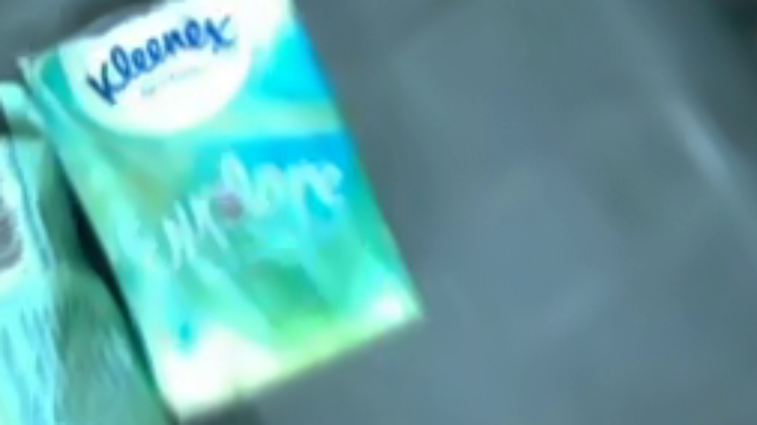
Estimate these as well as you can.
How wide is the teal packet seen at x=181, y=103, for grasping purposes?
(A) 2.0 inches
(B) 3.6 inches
A
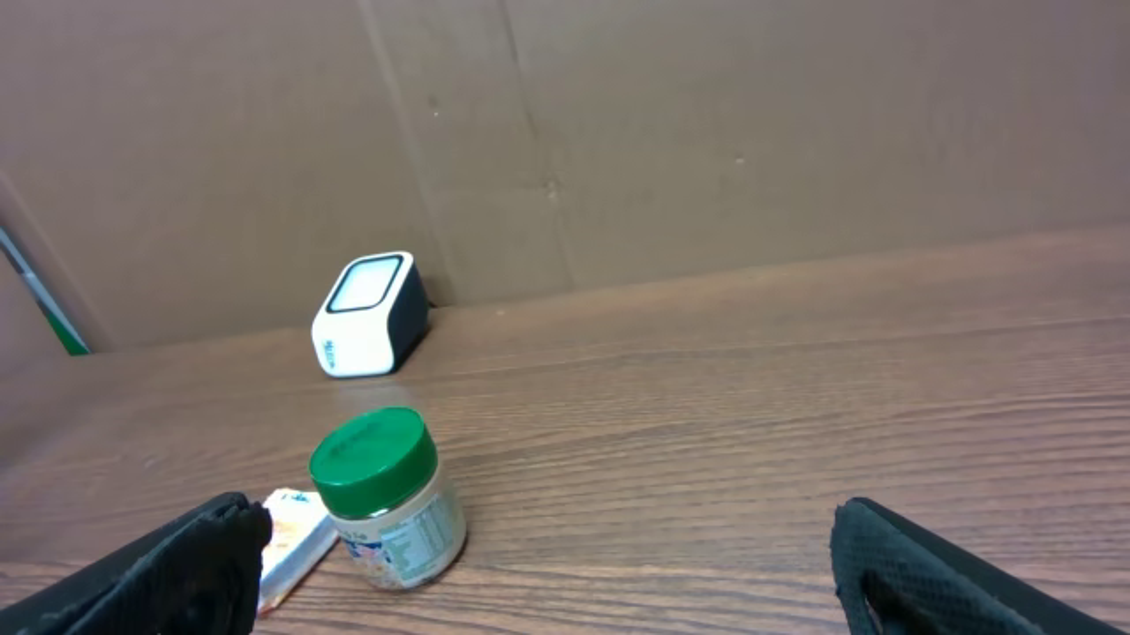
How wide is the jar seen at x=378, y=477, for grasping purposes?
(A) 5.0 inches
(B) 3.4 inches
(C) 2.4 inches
C
